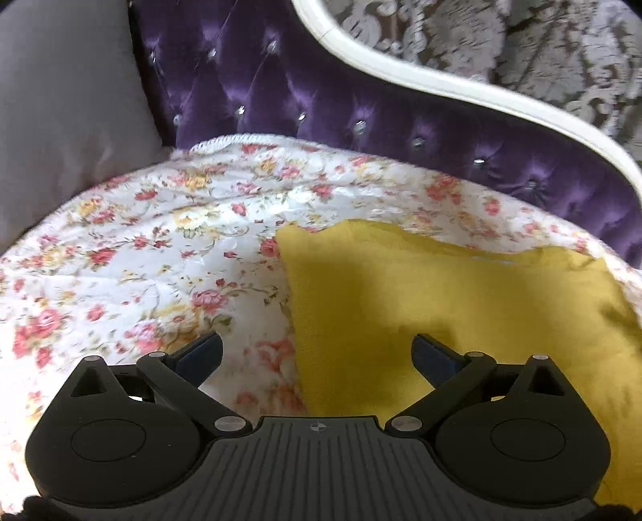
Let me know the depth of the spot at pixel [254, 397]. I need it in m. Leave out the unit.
0.151

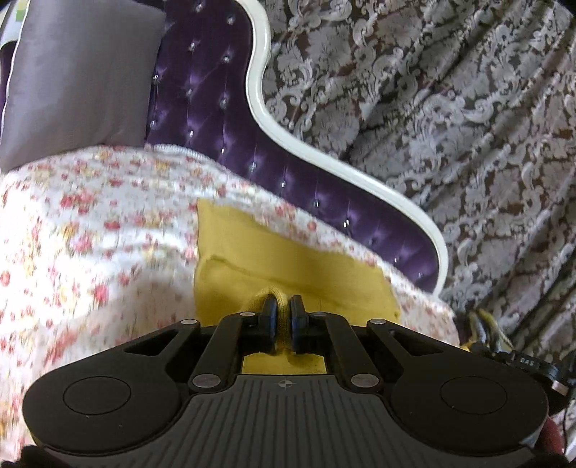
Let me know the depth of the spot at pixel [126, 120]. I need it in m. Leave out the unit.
0.466

